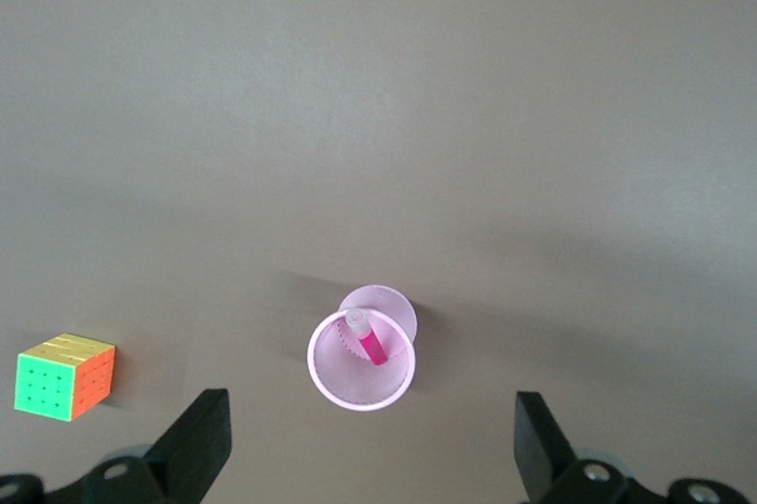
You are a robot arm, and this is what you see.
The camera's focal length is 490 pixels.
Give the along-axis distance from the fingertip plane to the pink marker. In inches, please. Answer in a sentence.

Along the tool axis, the pink marker sits beyond the tool tip by 9.5 in.

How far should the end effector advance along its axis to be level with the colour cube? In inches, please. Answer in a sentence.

For the fingertips to be even with the colour cube, the arm must advance 11.6 in.

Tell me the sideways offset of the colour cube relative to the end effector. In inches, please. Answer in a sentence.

Seen from the wrist camera, the colour cube is offset from the fingertips by 12.5 in left.

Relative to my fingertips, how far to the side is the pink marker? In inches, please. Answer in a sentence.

The off-center distance of the pink marker from the gripper centerline is 0.9 in left.

